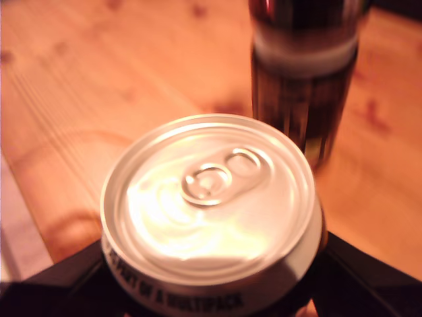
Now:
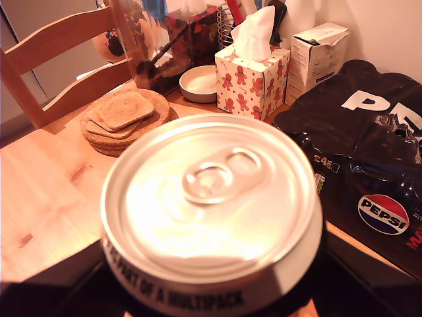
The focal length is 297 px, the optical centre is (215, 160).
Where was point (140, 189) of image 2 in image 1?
moved
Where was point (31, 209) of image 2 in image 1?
[69, 31]
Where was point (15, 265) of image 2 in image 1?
[51, 68]
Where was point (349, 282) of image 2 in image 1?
on the gripper
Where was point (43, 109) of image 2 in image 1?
out of view
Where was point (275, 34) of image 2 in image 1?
out of view
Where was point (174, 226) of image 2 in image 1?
moved
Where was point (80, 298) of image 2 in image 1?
on the gripper
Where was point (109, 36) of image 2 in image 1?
out of view
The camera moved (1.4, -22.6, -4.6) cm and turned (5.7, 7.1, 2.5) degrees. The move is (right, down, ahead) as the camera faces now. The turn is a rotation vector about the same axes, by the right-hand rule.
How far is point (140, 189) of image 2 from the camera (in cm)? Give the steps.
In image 1: it moved, so can't triangulate
Estimated depth ~ 7.6 cm
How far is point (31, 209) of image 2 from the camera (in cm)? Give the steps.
In image 1: (69, 31)
Lens distortion: small
With the camera's turn undone = (69, 31) rotated by (-5.7, -7.1, -2.5) degrees = (22, 64)
Shift in y = 64 - 209 = -145 px
Pixels from centre = 64 - 160 = -96 px
Depth = (focal length * move down - pixels from centre * move ahead) / shift = (297 * (-22.6) - (-96) * (-4.6)) / (-145) = (-6712.2 - 441.6) / (-145) = -7153.8 / (-145) = 49.3 cm
